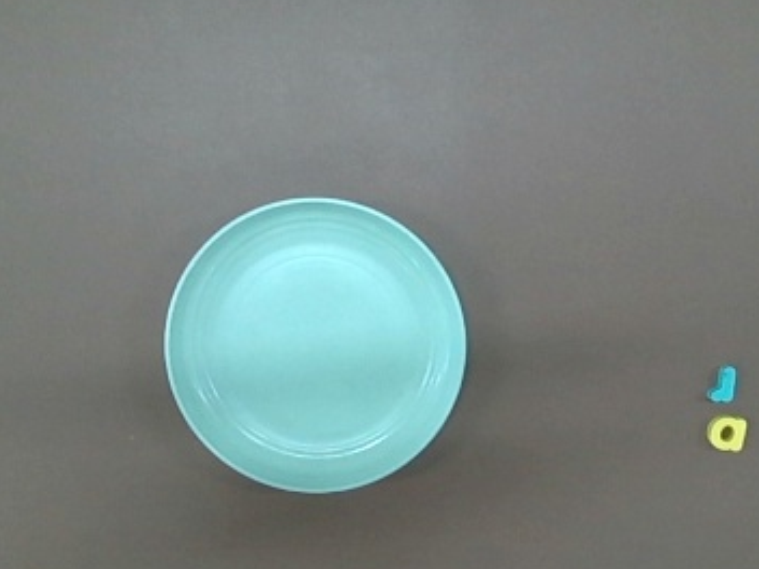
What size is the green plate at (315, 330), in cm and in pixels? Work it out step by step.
Real size ≈ 19.7 cm
Opposite edges: (164, 345), (464, 345)
Size in the image = 464 - 164 = 300 px
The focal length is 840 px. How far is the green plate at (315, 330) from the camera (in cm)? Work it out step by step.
Distance = focal length * real size / size in the image = 840 * 19.7 / 300 = 55.2 cm
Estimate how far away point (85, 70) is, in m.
0.544
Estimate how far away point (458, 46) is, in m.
0.550
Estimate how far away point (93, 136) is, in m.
0.550
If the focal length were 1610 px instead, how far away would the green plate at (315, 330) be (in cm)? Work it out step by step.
Distance = focal length * real size / size in the image = 1610 * 19.7 / 300 = 105.7 cm
